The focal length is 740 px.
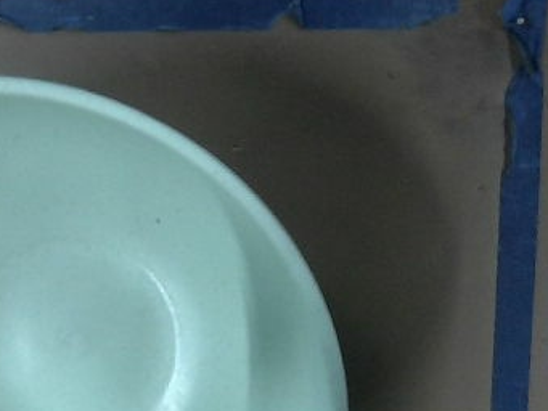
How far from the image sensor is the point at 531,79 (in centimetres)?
18.7

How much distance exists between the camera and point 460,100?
0.19m

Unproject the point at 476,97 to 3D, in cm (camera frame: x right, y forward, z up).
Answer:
(5.1, 18.8, 2.8)

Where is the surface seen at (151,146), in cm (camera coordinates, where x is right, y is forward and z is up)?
(-2.5, 15.0, 1.2)

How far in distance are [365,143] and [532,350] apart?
2.82 inches

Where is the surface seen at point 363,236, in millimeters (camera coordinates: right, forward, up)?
(23, 193, -8)

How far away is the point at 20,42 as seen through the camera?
0.19 m

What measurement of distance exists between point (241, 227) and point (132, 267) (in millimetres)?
45

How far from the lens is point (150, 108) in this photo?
18.9 centimetres

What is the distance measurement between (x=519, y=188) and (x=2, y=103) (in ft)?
0.41

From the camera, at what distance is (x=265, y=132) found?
0.19m

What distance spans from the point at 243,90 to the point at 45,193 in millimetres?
55

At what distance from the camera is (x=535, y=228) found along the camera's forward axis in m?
0.19

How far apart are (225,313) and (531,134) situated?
9.0 centimetres

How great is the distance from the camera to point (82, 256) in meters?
0.19

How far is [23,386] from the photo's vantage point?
0.646 feet

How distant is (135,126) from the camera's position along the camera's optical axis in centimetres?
13.9

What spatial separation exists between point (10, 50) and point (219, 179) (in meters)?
0.08
